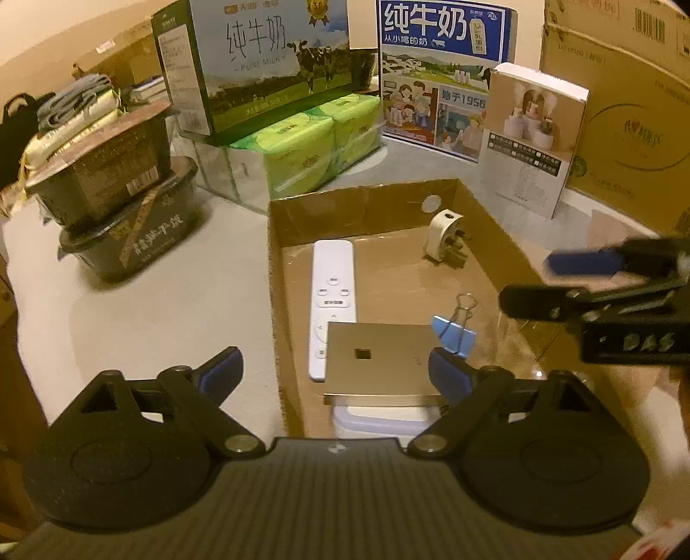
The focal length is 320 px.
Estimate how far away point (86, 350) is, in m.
0.268
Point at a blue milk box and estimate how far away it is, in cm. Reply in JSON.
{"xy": [243, 66], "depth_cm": 32.2}
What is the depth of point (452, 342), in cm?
25.1
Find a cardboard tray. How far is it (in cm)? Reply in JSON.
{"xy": [401, 288], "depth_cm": 30.8}
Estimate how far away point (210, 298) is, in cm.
31.6
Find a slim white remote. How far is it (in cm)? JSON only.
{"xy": [334, 255], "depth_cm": 31.5}
